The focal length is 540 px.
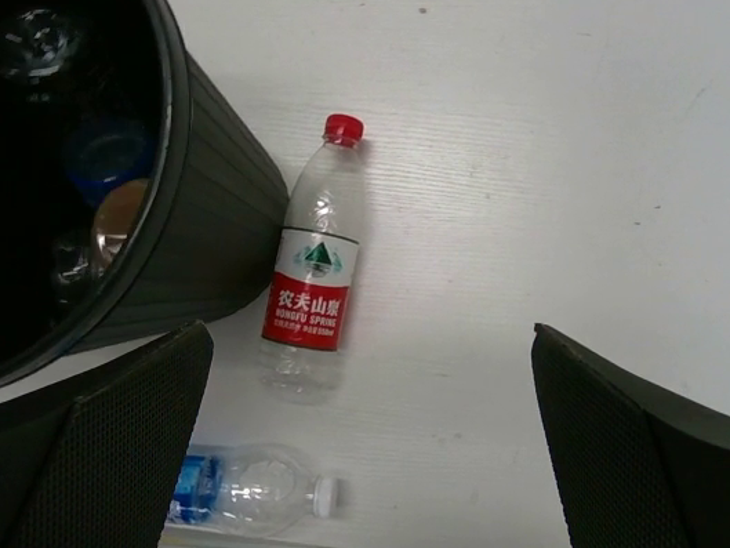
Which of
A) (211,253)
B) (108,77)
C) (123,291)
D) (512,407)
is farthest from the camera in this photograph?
(512,407)

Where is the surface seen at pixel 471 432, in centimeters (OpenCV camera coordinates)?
(9.0, 13.5, 45.3)

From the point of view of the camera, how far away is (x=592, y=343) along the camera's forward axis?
0.445 metres

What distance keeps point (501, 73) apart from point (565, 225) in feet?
0.478

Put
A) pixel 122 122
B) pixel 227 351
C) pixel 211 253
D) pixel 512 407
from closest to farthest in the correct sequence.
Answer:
pixel 211 253
pixel 122 122
pixel 512 407
pixel 227 351

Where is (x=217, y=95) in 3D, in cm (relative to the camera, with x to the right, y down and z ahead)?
(-8.3, -10.1, 31.0)

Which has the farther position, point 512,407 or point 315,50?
point 315,50

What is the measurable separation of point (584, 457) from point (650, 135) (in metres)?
0.427

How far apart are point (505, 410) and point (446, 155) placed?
0.226 meters

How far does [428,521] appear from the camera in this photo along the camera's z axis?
0.453 metres

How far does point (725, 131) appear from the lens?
0.443 metres

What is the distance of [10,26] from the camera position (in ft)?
1.073

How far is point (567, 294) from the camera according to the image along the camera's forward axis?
451 millimetres

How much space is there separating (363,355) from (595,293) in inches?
8.06

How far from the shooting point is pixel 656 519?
0.078 metres

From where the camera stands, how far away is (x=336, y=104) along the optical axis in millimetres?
490

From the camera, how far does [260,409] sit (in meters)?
0.480

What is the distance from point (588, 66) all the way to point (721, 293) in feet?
0.736

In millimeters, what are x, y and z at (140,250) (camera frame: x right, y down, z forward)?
(-92, -10, 225)

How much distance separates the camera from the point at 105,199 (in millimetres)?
378

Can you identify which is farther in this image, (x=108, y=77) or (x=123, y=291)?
(x=108, y=77)

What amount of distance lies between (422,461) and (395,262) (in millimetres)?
172
